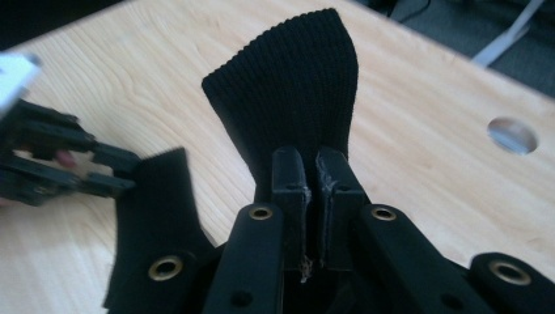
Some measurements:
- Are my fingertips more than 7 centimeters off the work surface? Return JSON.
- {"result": true}
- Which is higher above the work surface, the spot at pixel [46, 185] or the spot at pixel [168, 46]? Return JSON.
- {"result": "spot at pixel [46, 185]"}
